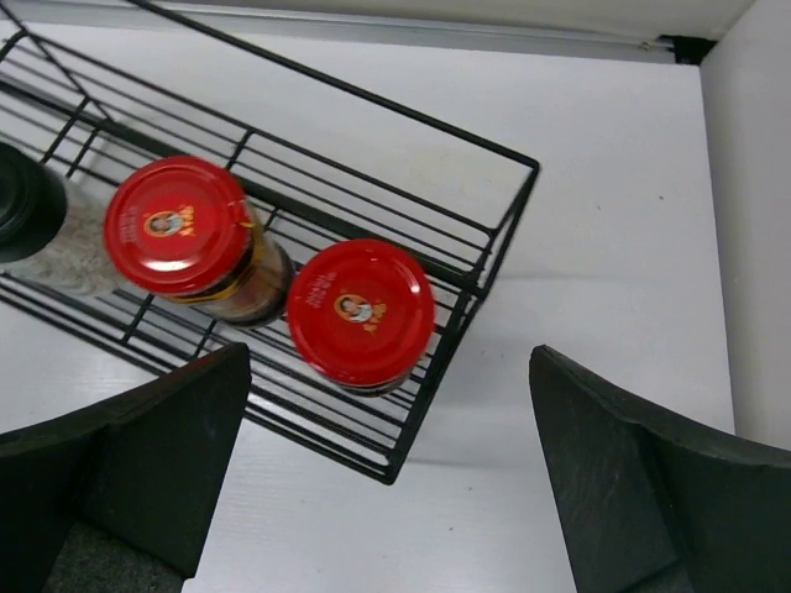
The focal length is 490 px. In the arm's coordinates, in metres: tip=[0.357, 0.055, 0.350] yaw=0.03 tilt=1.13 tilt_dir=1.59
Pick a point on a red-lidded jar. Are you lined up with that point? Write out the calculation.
Red-lidded jar: at (361, 302)
Spot straight below the gripper: (391, 373)
Gap right in the image: about -0.013 m
Gap up in the image: about 0.030 m
Image right, in the arm's axes = (cos(yaw), sin(yaw)) = (cos(0.03), sin(0.03)) = (1.000, 0.030)
Image up, in the arm's axes = (-sin(yaw), cos(yaw)) = (-0.030, 1.000)
Move = gap right * image right + gap up * image up = -0.013 * (1.000, 0.030) + 0.030 * (-0.030, 1.000) = (-0.014, 0.030) m
Target = tip + move = (0.357, 0.055) + (-0.014, 0.030) = (0.343, 0.085) m
Distance to move = sqrt((-0.014)^2 + 0.030^2) = 0.033 m
Lined up (within 0.02 m)? 0.033 >= 0.02, so no
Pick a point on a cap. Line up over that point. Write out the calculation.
Cap: at (31, 192)
Spot straight below the gripper: (391, 373)
Gap right in the image: about -0.187 m
Gap up in the image: about 0.093 m
Image right, in the arm's axes = (cos(yaw), sin(yaw)) = (cos(0.03), sin(0.03)) = (1.000, 0.030)
Image up, in the arm's axes = (-sin(yaw), cos(yaw)) = (-0.030, 1.000)
Move = gap right * image right + gap up * image up = -0.187 * (1.000, 0.030) + 0.093 * (-0.030, 1.000) = (-0.190, 0.087) m
Target = tip + move = (0.357, 0.055) + (-0.190, 0.087) = (0.167, 0.142) m
Distance to move = sqrt((-0.190)^2 + 0.087^2) = 0.209 m
Lined up before the move (within 0.02 m)? 0.209 >= 0.02, so no
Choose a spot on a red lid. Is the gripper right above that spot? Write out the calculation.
Red lid: at (177, 221)
Spot straight below the gripper: (391, 373)
Gap right in the image: about -0.097 m
Gap up in the image: about 0.066 m
Image right, in the arm's axes = (cos(yaw), sin(yaw)) = (cos(0.03), sin(0.03)) = (1.000, 0.030)
Image up, in the arm's axes = (-sin(yaw), cos(yaw)) = (-0.030, 1.000)
Move = gap right * image right + gap up * image up = -0.097 * (1.000, 0.030) + 0.066 * (-0.030, 1.000) = (-0.099, 0.063) m
Target = tip + move = (0.357, 0.055) + (-0.099, 0.063) = (0.258, 0.118) m
Distance to move = sqrt((-0.099)^2 + 0.063^2) = 0.117 m
Lined up (within 0.02 m)? 0.117 >= 0.02, so no
